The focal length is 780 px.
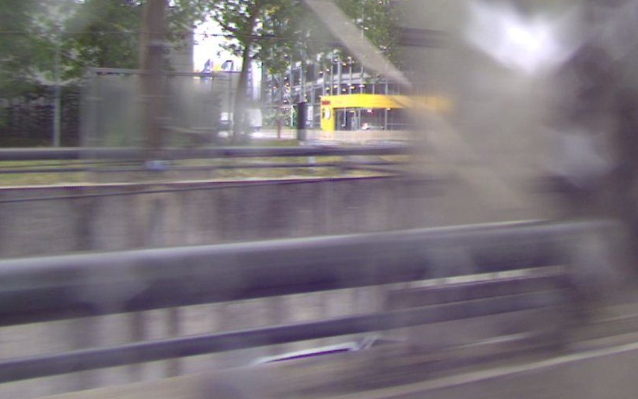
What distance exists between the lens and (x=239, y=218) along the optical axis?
10097 mm

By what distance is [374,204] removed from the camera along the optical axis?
10797 millimetres

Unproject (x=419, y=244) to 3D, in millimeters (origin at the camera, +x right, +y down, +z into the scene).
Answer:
(1444, 611, 11128)

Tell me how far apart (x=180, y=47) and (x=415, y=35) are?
40.5m

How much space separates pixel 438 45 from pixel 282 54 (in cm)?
929

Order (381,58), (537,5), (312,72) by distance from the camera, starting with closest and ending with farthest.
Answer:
(312,72)
(537,5)
(381,58)

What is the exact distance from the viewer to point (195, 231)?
993cm

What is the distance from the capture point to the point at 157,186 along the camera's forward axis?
382 inches

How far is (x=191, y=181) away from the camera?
32.4 ft

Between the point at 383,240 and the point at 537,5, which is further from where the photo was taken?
the point at 537,5

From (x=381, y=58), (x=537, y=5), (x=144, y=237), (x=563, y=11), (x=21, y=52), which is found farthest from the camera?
(x=381, y=58)

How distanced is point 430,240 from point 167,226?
3.70 m

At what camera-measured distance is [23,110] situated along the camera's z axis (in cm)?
3996

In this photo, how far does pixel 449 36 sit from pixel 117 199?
32.3 metres

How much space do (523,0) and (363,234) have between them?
30.4 metres

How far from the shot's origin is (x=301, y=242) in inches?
410

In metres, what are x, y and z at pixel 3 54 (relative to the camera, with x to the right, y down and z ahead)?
(-11.64, -5.30, 30.64)

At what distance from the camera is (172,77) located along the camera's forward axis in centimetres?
966

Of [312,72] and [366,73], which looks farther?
[366,73]

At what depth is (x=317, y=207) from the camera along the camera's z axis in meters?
10.5

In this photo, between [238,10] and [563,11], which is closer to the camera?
[238,10]

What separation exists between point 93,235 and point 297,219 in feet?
8.10

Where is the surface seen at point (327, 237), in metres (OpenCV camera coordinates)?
(0.14, 0.48, 10.58)
